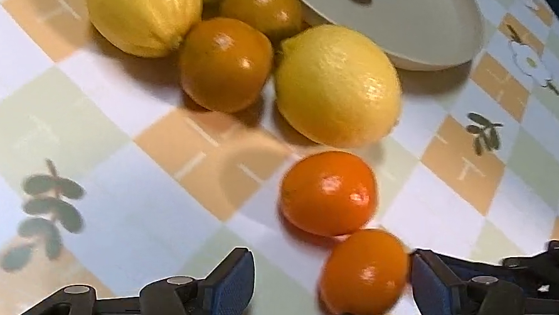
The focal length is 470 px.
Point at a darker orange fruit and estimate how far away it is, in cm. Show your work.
Position in the image: (330, 190)
Edges: (280, 193), (377, 193)
Span in the image = 377 - 280 = 97 px
Real span: about 4.2 cm
Depth = focal length * real span / span in the image = 470 * 4.2 / 97 = 20.4 cm
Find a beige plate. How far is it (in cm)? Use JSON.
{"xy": [421, 14], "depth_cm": 35.4}
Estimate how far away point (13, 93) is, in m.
0.174
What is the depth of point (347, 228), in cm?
20.0
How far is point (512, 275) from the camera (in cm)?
18.0
